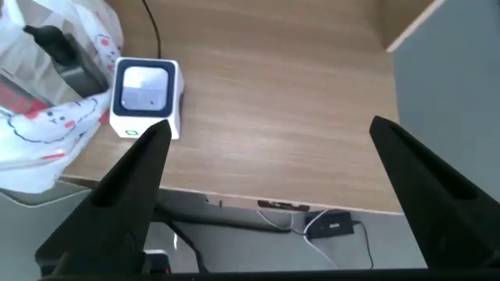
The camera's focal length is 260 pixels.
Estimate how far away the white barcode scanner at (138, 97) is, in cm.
38.6
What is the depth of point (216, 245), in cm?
104.3
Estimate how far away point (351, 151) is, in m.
0.465
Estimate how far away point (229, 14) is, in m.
0.509
